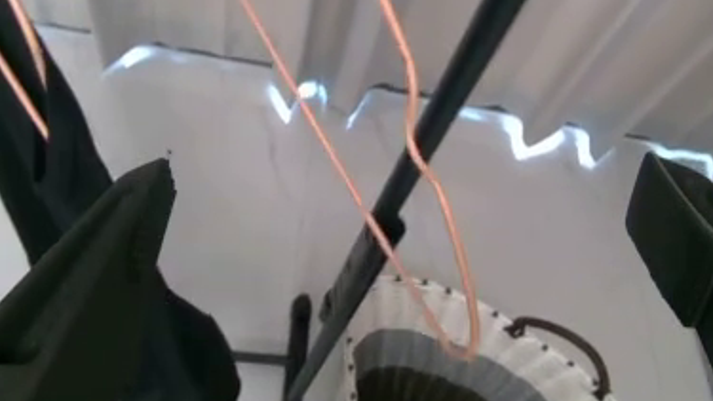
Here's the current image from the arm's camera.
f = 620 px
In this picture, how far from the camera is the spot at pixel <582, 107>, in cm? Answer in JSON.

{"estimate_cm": 149.6}

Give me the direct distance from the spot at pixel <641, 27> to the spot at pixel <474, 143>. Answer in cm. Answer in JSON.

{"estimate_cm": 45.4}

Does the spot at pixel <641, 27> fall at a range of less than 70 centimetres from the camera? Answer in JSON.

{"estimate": false}

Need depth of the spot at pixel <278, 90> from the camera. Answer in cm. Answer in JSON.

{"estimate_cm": 146.0}

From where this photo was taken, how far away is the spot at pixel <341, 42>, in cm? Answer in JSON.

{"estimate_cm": 133.4}

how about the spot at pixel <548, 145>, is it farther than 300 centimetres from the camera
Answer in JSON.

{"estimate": false}

